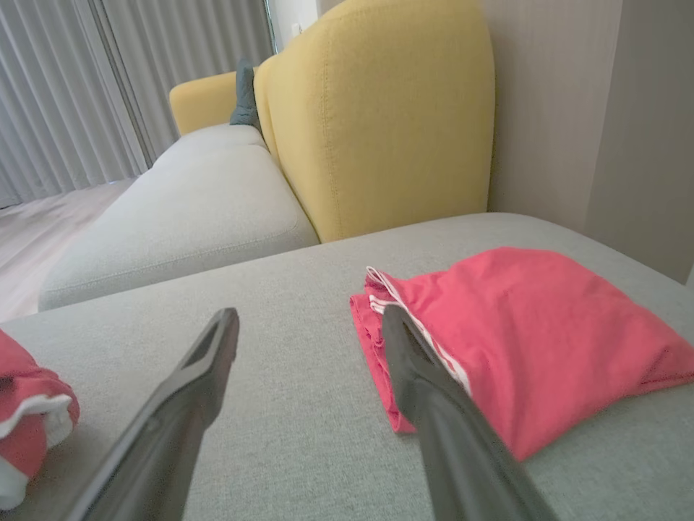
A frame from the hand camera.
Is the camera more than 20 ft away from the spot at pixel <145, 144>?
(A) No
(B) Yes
(A) No
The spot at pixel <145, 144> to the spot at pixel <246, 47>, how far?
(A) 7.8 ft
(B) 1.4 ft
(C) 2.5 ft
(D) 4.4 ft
(D) 4.4 ft
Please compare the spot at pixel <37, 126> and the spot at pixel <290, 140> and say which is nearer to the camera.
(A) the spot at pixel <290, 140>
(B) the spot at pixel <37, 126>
(A) the spot at pixel <290, 140>
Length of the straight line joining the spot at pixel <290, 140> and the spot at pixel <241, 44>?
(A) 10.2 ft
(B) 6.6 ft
(A) 10.2 ft
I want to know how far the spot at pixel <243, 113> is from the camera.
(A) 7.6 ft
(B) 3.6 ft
(A) 7.6 ft
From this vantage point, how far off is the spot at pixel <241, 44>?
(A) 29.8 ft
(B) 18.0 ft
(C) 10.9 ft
(C) 10.9 ft
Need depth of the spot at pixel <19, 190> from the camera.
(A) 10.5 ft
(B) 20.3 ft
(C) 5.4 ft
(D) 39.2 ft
(A) 10.5 ft
